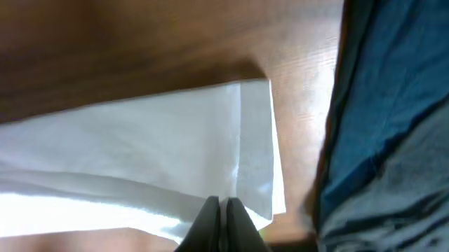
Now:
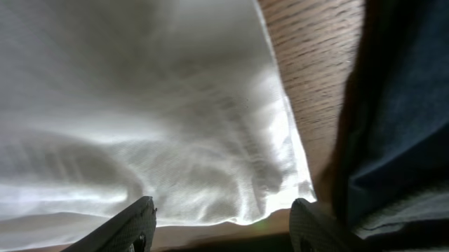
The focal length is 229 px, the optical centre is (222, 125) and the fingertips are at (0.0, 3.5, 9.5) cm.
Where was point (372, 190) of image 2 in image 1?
[330, 201]
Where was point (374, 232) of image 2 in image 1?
[331, 226]
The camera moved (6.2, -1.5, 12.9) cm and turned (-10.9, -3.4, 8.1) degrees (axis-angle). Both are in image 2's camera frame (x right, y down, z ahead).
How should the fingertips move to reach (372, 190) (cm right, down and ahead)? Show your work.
Match in image 1: (330, 201)
Lens distortion: small
With the camera's turn undone = (330, 201) rotated by (10.9, 3.4, -8.1) degrees = (349, 140)
Shift in y = 140 − 190 = -50 px
Pixels from centre = 140 − 125 = 15 px
Depth = (focal length × move down − pixels from centre × move ahead) ÷ shift = (229 × (-1.5) − 15 × 12.9) ÷ (-50) = (-343.5 − 193.5) ÷ (-50) = -537 ÷ (-50) = 10.7 cm
Right of the camera = (x − centre x) × depth ÷ focal length = (372 − 222) × 10.7 ÷ 229 = 7.0 cm
Down from the camera = (y − centre y) × depth ÷ focal length = (190 − 125) × 10.7 ÷ 229 = 3.0 cm
From the fingertips = (right, down, depth) − fingertips = (7.0, 3.0, 10.7) − (0.0, 3.5, 9.5) = (7.0, -0.5, 1.2) cm
Between the fingers? no
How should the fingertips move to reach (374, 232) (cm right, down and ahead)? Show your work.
Match in image 1: (331, 226)
Lens distortion: small
With the camera's turn undone = (331, 226) rotated by (10.9, 3.4, -8.1) degrees = (351, 163)
Shift in y = 163 − 232 = -69 px
Pixels from centre = 163 − 125 = 38 px
Depth = (focal length × move down − pixels from centre × move ahead) ÷ shift = (229 × (-1.5) − 38 × 12.9) ÷ (-69) = (-343.5 − 490.2) ÷ (-69) = -833.7 ÷ (-69) = 12.1 cm
Right of the camera ≈ 8.2 cm
Down from the camera ≈ 5.8 cm
From the fingertips = (right, down, depth) − fingertips = (8.2, 5.8, 12.1) − (0.0, 3.5, 9.5) = (8.2, 2.3, 2.6) cm
Between the fingers? no
